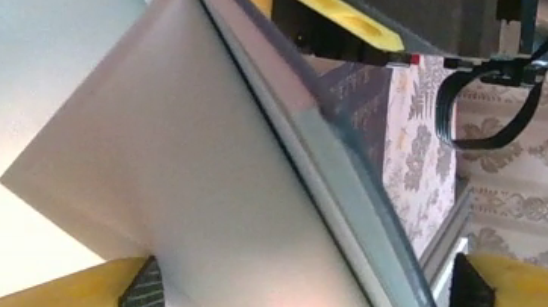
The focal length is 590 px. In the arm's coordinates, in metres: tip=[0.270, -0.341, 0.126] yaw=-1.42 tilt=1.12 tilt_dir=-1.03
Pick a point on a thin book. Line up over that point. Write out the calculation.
Thin book: at (108, 97)
Going straight down, the gripper lands at: (260, 272)
Gap right in the image ≈ -0.014 m
Gap up in the image ≈ 0.030 m
Image right, in the arm's axes = (cos(yaw), sin(yaw)) = (cos(-1.42), sin(-1.42)) = (0.150, -0.989)
Image up, in the arm's axes = (-sin(yaw), cos(yaw)) = (0.989, 0.150)
Move = gap right × image right + gap up × image up = -0.014 × (0.150, -0.989) + 0.030 × (0.989, 0.150) = (0.028, 0.018) m
Goal = tip + move = (0.270, -0.341) + (0.028, 0.018) = (0.298, -0.323) m
Length of the move = √(0.028² + 0.018²) = 0.033 m
Lined up already (within 0.02 m)? 0.033 ≥ 0.02, so no
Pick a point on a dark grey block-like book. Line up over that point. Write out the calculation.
Dark grey block-like book: at (361, 176)
Going straight down, the gripper lands at: (260, 272)
Gap right in the image ≈ -0.004 m
Gap up in the image ≈ 0.020 m
Image right, in the arm's axes = (cos(yaw), sin(yaw)) = (cos(-1.42), sin(-1.42)) = (0.150, -0.989)
Image up, in the arm's axes = (-sin(yaw), cos(yaw)) = (0.989, 0.150)
Move = gap right × image right + gap up × image up = -0.004 × (0.150, -0.989) + 0.020 × (0.989, 0.150) = (0.019, 0.007) m
Goal = tip + move = (0.270, -0.341) + (0.019, 0.007) = (0.289, -0.334) m
Length of the move = √(0.019² + 0.007²) = 0.02025 m
Lined up already (within 0.02 m)? 0.02025 ≥ 0.02, so no
